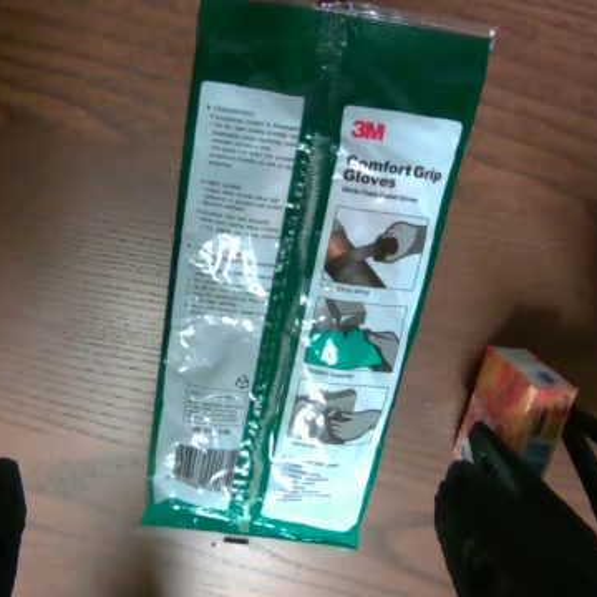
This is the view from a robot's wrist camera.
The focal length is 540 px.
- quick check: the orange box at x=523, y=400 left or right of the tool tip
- Right.
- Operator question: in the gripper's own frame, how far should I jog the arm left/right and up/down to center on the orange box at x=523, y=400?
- Right: 145mm, down: 87mm.
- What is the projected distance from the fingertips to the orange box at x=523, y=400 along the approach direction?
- ~143mm.
